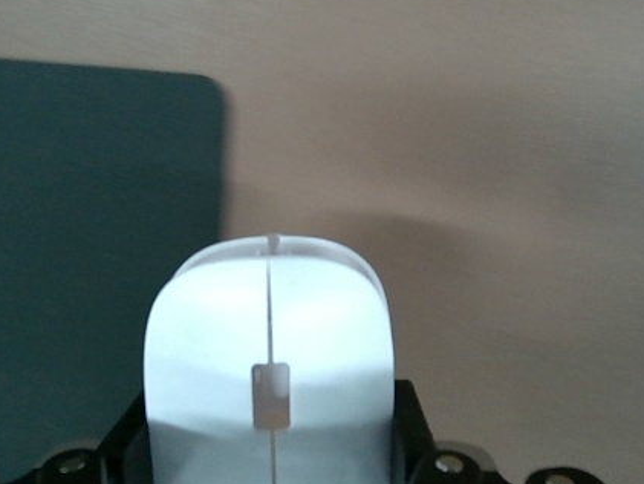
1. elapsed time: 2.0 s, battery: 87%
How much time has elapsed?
The elapsed time is 2.0 s.
2. what depth is the surface at 384,337 at
Reply in plain English.
Somewhere near 141 millimeters.
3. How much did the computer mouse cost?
Can't tell from the photo.
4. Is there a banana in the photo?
No, there is no banana in view.
5. Next, the distance between the surface at 487,225 and the small white glossy oval mouse seen at 271,405. Reply in plain English.
~96 millimeters
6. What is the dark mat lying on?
The dark mat is lying on a light brown surface.
7. How far from the camera would you say the small white glossy oval mouse seen at 271,405 is? Reply in plain English.
140 millimeters.
